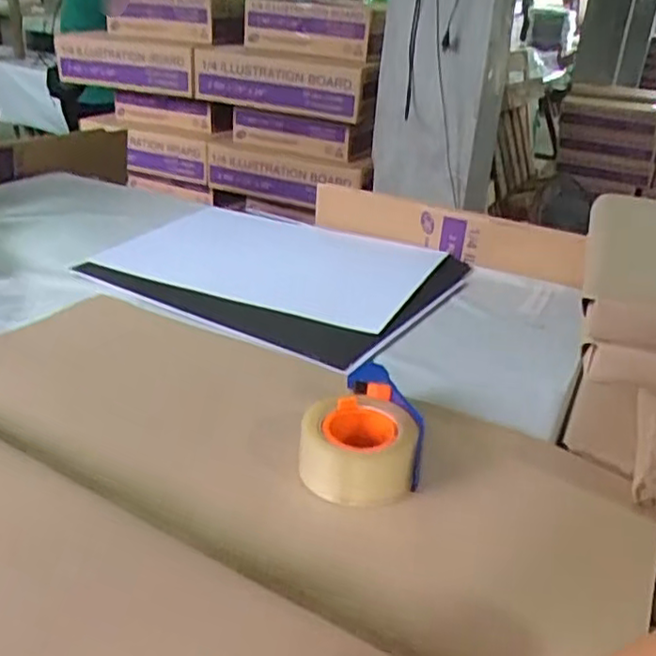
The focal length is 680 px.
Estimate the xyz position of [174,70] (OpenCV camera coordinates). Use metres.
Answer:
(-0.403, -0.675, 1.775)

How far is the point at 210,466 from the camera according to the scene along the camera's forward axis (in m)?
0.61

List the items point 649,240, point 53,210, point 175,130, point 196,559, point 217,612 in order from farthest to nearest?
point 175,130 → point 53,210 → point 649,240 → point 196,559 → point 217,612

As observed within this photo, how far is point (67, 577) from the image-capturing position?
455mm

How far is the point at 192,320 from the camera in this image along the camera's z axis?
35.16 inches

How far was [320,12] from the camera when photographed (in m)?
1.79

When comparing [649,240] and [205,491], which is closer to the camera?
[205,491]

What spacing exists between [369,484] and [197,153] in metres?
1.50

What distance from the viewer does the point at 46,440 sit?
652 millimetres

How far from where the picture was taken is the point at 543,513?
0.64 meters

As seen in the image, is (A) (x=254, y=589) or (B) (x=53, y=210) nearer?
(A) (x=254, y=589)

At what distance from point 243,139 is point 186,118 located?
234 millimetres

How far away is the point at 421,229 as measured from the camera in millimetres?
1164

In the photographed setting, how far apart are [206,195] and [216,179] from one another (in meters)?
0.18

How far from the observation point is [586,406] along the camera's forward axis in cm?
67.3

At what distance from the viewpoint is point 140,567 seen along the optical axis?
46.7cm

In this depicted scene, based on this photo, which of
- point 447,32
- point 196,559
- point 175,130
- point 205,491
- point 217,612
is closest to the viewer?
point 217,612

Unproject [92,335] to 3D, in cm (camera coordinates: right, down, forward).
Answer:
(-29.5, 1.0, 84.6)

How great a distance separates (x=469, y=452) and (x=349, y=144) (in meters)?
1.25

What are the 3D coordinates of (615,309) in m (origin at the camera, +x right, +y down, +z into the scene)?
(0.248, -0.016, 0.585)

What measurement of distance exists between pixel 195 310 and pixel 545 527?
20.53 inches

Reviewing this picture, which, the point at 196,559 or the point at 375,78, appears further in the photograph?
the point at 375,78

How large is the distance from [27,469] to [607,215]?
0.76 meters
